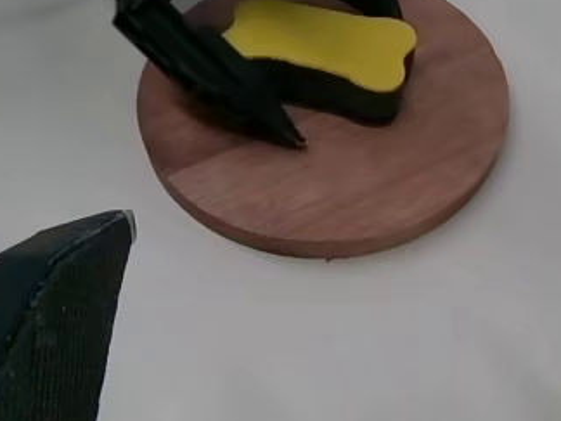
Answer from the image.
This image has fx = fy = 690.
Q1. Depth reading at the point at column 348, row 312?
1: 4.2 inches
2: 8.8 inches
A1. 2

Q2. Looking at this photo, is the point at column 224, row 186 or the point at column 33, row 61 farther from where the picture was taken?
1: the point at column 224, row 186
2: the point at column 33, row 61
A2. 2

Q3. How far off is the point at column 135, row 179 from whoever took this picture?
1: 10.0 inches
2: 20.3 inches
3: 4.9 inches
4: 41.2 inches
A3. 1

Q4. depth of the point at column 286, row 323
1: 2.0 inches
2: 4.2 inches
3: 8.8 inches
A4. 3

